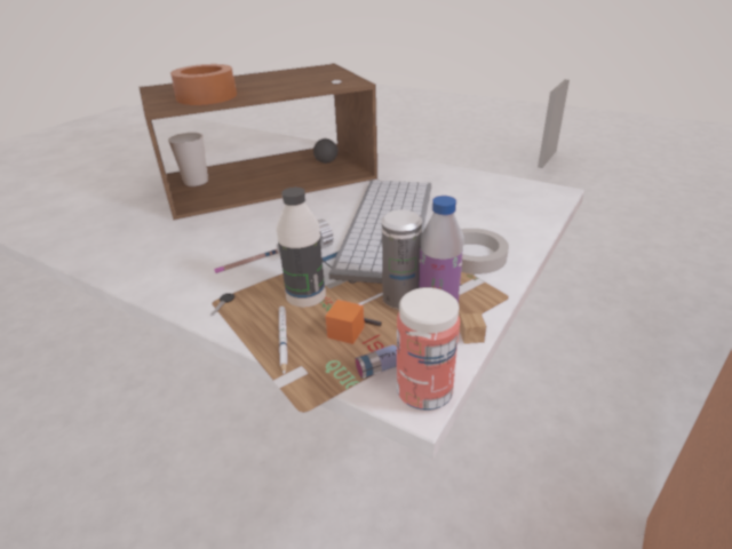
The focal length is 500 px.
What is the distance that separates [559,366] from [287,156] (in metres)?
1.285

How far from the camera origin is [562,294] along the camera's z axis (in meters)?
2.234

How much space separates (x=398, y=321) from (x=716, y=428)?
2.620 feet

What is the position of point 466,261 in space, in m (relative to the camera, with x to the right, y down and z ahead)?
(0.153, -0.020, 0.769)

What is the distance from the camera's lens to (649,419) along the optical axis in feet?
5.422

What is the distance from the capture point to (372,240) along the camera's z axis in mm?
839

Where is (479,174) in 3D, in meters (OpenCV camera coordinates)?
(0.249, -0.219, 1.099)

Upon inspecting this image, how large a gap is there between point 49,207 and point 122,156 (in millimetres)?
292

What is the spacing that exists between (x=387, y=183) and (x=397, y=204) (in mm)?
99

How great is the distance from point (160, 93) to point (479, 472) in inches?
51.84

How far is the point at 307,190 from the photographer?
104.2cm

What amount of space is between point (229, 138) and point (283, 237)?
0.802m

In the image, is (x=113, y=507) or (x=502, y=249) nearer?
(x=502, y=249)

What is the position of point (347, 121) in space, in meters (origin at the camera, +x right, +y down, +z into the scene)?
(-0.044, -0.354, 1.164)

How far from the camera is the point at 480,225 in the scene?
2.970 ft

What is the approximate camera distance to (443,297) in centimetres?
51.6

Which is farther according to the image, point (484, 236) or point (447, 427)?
point (484, 236)

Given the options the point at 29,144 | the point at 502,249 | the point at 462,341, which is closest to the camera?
the point at 462,341

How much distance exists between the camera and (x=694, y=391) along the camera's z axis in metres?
1.743

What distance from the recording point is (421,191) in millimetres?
994

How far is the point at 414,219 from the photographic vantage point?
64.8cm

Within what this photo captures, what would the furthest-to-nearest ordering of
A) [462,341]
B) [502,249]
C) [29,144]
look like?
[29,144] > [502,249] > [462,341]
